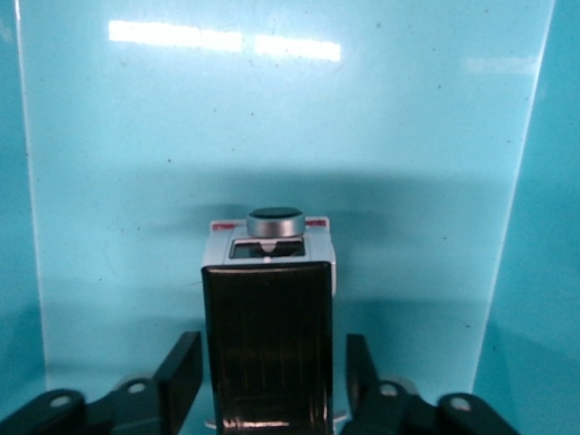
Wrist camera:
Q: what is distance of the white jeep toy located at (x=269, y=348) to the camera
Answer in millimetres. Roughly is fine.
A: 135
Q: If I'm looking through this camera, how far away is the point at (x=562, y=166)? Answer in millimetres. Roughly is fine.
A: 145
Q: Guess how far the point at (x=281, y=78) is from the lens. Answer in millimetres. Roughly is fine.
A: 163
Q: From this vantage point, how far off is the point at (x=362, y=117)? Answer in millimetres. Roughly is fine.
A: 167
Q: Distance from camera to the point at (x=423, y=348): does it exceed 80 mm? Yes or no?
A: Yes
